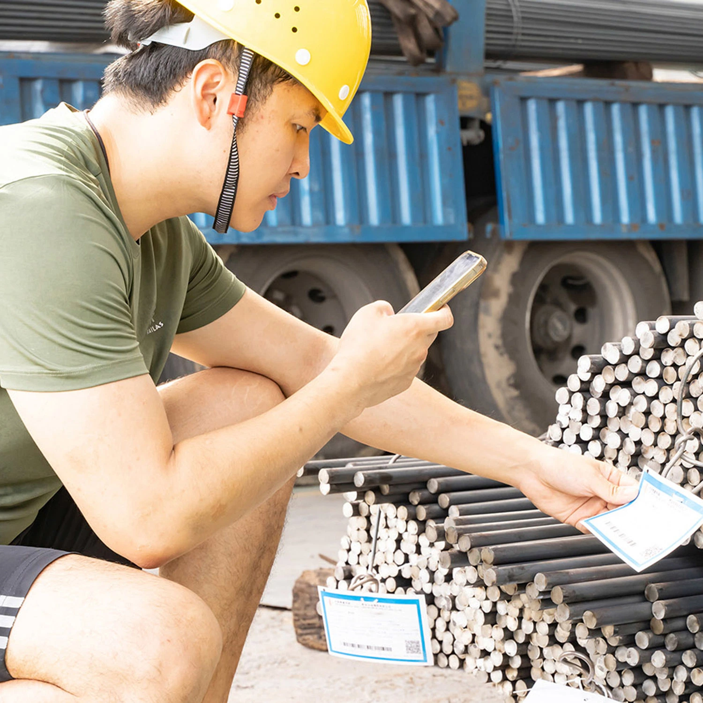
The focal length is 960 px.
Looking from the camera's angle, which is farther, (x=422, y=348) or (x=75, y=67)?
(x=75, y=67)

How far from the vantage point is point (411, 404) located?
7.56 feet

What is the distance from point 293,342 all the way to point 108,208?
2.41ft

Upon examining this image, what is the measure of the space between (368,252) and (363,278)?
18 cm

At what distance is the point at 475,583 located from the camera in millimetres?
2418

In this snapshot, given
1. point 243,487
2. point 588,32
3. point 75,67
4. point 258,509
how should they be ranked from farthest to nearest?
point 588,32
point 75,67
point 258,509
point 243,487

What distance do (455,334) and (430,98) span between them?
4.69 feet

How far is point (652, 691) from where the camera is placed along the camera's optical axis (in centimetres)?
218

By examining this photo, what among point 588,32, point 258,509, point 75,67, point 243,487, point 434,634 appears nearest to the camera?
point 243,487

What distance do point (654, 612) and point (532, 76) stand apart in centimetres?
471

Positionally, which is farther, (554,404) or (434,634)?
(554,404)

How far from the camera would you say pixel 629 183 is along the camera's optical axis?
20.5 ft

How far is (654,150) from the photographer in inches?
250

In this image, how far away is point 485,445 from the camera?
2.27 m

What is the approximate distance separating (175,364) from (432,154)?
6.49ft

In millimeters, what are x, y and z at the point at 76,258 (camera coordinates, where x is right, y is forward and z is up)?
(-449, 1560, 151)

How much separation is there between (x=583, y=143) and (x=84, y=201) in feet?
16.6

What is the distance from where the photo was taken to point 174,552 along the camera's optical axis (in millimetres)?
1623

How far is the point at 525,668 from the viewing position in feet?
8.27

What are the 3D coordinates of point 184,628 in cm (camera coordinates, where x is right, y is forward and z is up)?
(-27, 156, -45)

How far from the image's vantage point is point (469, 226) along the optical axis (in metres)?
6.04

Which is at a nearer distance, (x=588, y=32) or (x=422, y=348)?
(x=422, y=348)

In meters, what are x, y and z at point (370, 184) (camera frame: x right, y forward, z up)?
(0.11, 5.61, 0.98)
